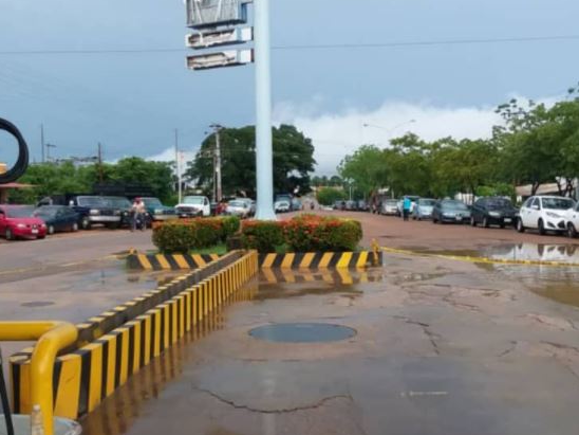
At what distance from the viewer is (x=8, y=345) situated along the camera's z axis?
7.85 meters

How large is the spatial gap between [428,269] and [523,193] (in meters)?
55.5

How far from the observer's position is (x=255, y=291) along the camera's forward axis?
473 inches

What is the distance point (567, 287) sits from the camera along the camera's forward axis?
1234 cm

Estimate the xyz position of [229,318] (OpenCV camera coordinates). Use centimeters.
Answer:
(-79, 133, 932)

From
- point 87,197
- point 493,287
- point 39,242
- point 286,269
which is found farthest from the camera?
point 87,197

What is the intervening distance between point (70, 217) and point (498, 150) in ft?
94.6

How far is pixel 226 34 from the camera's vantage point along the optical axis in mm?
22409

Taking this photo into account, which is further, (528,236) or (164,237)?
(528,236)

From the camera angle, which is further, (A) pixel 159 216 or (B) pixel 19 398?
(A) pixel 159 216

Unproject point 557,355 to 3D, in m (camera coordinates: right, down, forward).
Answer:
(2.70, 1.38, 7.16)

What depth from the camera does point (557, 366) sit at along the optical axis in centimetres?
668

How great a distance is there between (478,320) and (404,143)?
63.7 meters

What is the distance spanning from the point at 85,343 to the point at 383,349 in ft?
10.5

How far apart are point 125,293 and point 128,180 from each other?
190 ft

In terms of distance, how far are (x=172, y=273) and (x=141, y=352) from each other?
8.88 metres

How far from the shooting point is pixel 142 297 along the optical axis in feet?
24.6

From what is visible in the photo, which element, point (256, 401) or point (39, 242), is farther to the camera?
point (39, 242)

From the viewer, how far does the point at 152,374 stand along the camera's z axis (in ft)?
20.9

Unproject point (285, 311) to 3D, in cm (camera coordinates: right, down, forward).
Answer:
(-5, 132, 987)

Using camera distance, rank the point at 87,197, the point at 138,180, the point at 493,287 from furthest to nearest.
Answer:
the point at 138,180 > the point at 87,197 > the point at 493,287

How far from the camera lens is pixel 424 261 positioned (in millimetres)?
17180

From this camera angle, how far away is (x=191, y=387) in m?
6.01
